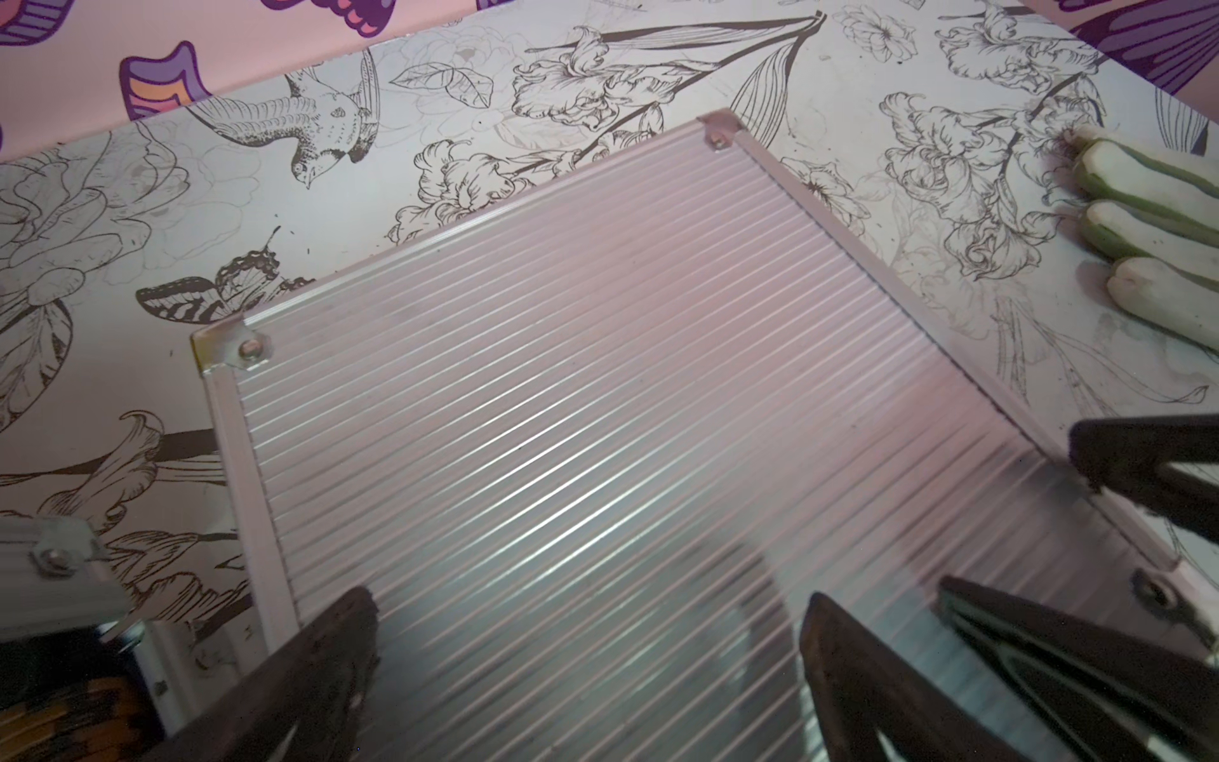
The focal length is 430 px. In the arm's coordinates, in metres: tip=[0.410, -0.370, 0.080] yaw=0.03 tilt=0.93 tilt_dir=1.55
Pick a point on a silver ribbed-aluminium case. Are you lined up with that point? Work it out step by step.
Silver ribbed-aluminium case: at (619, 416)
Going straight down, the gripper lands at: (588, 614)
Gap right in the image ≈ 0.008 m
Gap up in the image ≈ 0.047 m
Image right, in the arm's axes = (cos(yaw), sin(yaw)) = (cos(0.03), sin(0.03)) = (1.000, 0.030)
Image up, in the arm's axes = (-sin(yaw), cos(yaw)) = (-0.030, 1.000)
Move = gap right * image right + gap up * image up = 0.008 * (1.000, 0.030) + 0.047 * (-0.030, 1.000) = (0.007, 0.047) m
Target = tip + move = (0.410, -0.370) + (0.007, 0.047) = (0.417, -0.323) m
Length of the move = sqrt(0.007^2 + 0.047^2) = 0.048 m
Lined up (within 0.02 m)? 0.048 >= 0.02, so no
